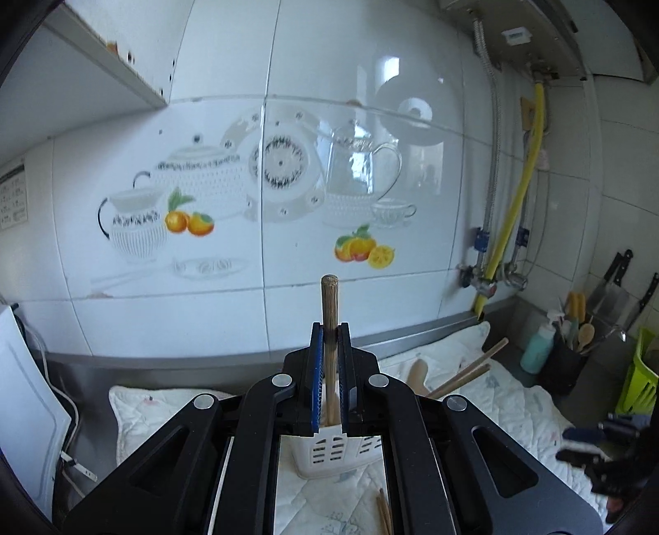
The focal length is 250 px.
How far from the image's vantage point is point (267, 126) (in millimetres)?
268

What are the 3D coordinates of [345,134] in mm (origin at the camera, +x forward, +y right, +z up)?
(303, 17, 174)

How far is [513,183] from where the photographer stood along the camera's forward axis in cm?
44.4

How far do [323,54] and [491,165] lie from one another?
326 mm

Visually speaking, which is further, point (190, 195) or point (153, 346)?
point (153, 346)

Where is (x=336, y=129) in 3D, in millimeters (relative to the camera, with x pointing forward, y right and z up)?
(297, 6, 178)

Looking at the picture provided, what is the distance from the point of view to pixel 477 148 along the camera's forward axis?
0.38 metres

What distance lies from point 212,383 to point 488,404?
0.50 m

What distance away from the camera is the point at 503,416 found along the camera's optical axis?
13.22 inches

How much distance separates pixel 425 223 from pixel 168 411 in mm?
527

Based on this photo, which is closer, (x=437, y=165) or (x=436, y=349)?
(x=437, y=165)

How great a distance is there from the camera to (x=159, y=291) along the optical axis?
0.29 m

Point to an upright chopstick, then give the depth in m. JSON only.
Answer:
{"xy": [330, 329], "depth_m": 0.117}

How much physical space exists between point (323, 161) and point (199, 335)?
0.982 ft

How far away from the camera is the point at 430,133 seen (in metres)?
0.34

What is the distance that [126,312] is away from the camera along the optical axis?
0.900ft

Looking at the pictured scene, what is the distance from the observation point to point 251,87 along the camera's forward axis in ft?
0.80
